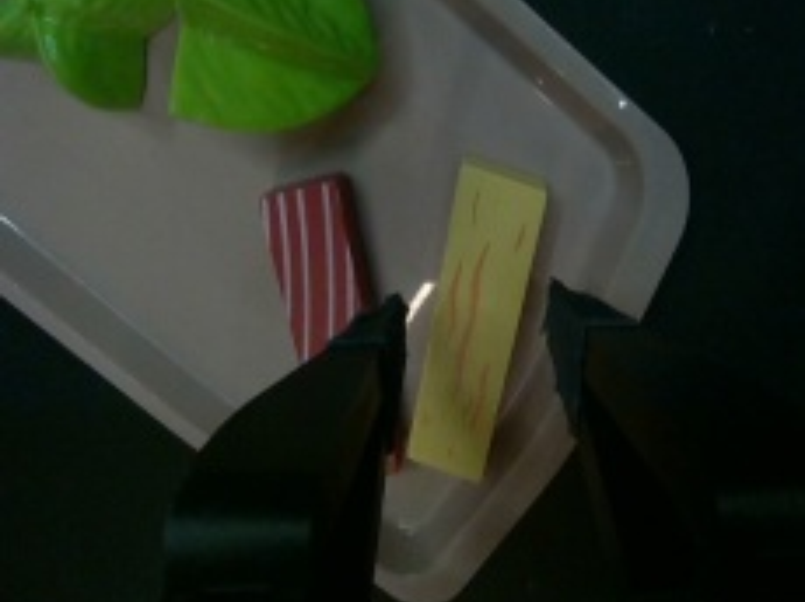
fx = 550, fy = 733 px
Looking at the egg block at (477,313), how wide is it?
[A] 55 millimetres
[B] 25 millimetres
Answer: [B] 25 millimetres
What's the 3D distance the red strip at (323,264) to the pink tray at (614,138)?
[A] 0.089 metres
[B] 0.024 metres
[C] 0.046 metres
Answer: [A] 0.089 metres
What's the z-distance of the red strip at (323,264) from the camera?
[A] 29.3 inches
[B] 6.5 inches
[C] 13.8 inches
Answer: [B] 6.5 inches
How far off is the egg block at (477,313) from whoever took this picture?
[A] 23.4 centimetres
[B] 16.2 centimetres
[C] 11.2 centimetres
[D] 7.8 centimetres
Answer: [B] 16.2 centimetres
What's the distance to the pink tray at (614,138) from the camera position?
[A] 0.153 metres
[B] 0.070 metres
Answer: [A] 0.153 metres
